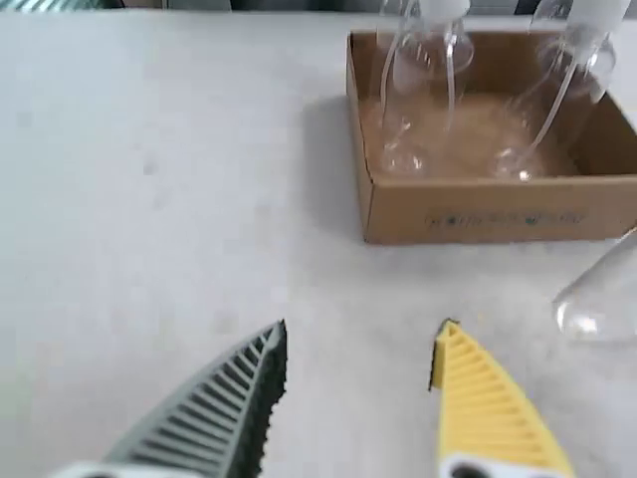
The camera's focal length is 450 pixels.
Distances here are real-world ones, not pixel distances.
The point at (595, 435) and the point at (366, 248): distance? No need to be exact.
148 mm.
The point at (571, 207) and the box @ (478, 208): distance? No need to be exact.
54 mm.
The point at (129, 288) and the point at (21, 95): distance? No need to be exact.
209 mm.
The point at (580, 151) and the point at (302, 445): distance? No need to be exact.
274 mm.
